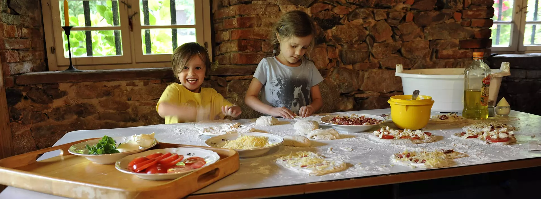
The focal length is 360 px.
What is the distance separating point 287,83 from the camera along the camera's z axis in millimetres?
2344

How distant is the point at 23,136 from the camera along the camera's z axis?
8.06ft

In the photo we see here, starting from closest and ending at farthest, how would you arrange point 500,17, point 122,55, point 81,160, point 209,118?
point 81,160 < point 209,118 < point 122,55 < point 500,17

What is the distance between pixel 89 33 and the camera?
2719 mm

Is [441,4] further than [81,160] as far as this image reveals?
Yes

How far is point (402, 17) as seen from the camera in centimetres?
289

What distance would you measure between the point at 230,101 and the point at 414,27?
1619 mm

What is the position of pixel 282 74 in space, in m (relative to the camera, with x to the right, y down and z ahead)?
(0.08, -0.16, 2.34)

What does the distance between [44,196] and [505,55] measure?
11.9 feet

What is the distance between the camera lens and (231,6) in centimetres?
266

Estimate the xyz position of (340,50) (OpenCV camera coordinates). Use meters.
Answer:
(0.56, -0.39, 2.84)

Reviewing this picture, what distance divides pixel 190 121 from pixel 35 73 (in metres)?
1.27

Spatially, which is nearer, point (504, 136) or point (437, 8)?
point (504, 136)

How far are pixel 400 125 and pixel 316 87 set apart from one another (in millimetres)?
955

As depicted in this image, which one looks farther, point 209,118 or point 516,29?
point 516,29

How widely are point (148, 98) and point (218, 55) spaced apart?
0.65m

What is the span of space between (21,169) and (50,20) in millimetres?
1951

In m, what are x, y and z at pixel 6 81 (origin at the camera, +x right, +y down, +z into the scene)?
(-1.74, -0.12, 2.35)

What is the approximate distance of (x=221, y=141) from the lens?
1337mm

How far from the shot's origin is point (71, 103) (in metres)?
2.52

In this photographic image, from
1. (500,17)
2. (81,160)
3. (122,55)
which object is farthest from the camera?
(500,17)

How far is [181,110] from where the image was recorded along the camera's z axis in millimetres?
1982

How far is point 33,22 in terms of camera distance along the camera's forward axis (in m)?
2.56
